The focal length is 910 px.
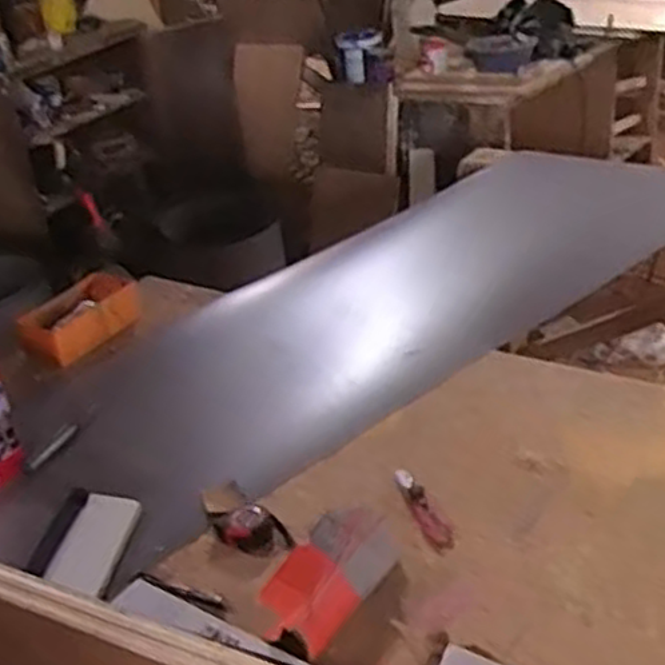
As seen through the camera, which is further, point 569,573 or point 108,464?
point 108,464

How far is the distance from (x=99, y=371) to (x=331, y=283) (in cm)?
55.8

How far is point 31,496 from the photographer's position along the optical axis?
58.59 inches

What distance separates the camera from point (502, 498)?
1.295 metres

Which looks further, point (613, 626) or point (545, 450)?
point (545, 450)

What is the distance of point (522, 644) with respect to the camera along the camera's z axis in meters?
1.041

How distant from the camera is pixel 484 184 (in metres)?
2.529

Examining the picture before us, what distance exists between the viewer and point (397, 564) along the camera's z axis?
1.179 meters

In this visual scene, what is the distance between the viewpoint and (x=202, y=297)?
6.595 feet

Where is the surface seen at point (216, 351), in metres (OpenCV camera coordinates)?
(-0.244, 0.041, 1.904)

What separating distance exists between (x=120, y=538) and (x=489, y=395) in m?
0.649

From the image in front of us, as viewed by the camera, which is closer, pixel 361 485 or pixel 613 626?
pixel 613 626

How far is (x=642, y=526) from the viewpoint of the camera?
1.185 m

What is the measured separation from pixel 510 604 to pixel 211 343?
0.984 m

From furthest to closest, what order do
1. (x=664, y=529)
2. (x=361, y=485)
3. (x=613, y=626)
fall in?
(x=361, y=485) → (x=664, y=529) → (x=613, y=626)

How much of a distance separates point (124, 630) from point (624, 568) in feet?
2.776

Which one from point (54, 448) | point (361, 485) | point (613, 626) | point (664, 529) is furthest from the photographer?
point (54, 448)

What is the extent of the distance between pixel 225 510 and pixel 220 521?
0.041 m

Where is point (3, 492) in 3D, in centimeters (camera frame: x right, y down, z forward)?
(-54.9, 26.7, 146.5)

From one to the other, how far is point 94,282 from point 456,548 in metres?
1.075

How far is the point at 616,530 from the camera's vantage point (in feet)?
3.902

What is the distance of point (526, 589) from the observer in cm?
113.0

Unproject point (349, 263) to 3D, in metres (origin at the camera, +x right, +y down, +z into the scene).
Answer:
(0.037, -0.161, 2.175)
